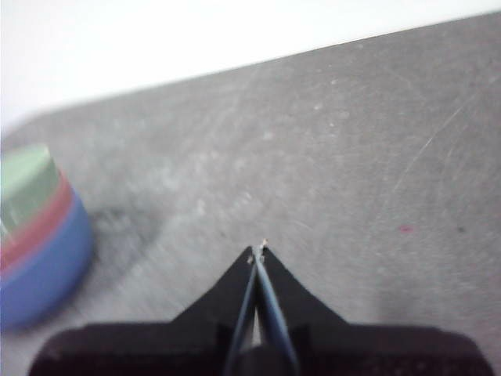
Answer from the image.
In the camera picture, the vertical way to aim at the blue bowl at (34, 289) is down.
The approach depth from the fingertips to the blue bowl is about 11.8 cm.
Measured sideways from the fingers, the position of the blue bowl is 17.7 cm to the left.
